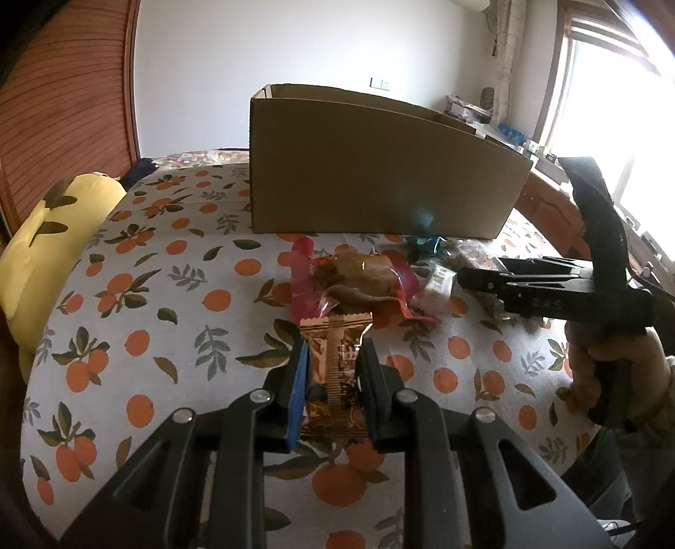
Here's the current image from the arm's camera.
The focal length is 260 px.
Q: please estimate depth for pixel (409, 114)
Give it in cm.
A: 36.2 centimeters
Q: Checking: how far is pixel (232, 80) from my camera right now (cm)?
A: 130.7 centimeters
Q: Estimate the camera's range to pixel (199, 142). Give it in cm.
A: 157.2 centimeters
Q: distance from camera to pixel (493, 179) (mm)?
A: 224 millimeters
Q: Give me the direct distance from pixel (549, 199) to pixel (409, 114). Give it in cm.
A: 123.5 centimeters
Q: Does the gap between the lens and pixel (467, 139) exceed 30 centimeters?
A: No
